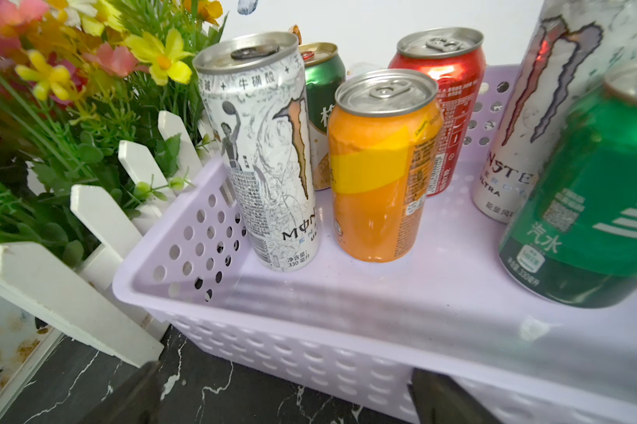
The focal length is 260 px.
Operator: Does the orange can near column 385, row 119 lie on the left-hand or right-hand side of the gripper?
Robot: right
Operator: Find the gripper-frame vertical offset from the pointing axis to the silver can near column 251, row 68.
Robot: up: 0.095 meters
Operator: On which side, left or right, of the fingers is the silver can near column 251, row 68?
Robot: left
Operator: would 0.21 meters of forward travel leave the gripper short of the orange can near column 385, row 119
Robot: no
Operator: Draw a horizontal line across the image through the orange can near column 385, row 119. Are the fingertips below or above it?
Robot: below
